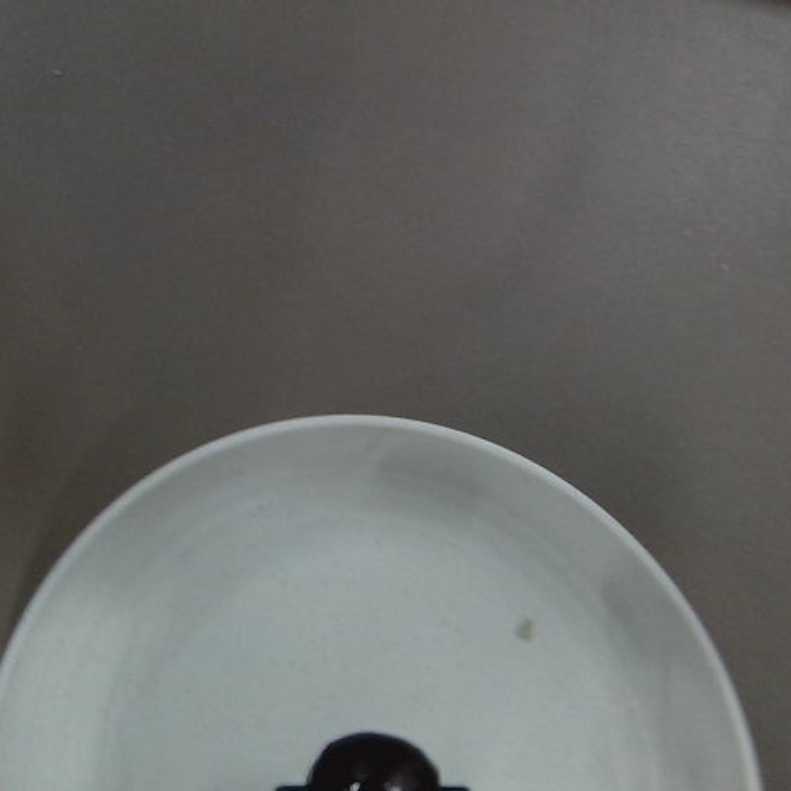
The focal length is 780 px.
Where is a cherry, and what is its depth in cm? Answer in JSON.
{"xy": [374, 769], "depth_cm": 15.2}
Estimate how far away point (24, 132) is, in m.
0.268
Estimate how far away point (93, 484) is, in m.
0.248
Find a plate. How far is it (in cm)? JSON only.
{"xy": [269, 644], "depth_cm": 23.2}
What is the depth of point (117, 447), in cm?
24.9
